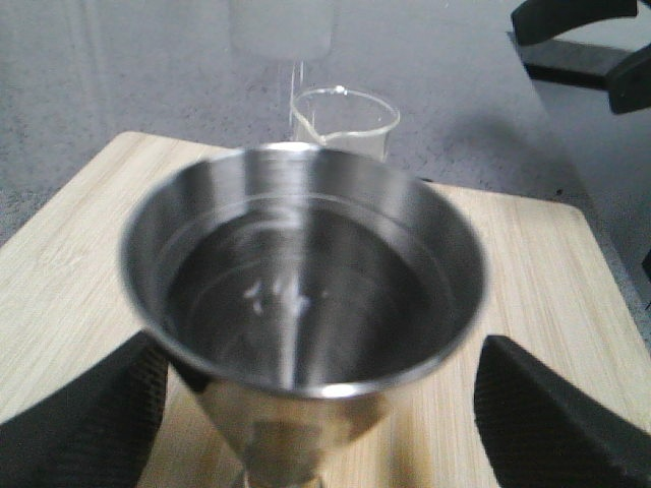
what correction lines the end effector up with the jigger? horizontal and vertical
-> left by 0.6 cm / up by 1.4 cm
Given the gripper's current pointing direction, how far ahead of the fingertips is the jigger?
-> 1.9 cm
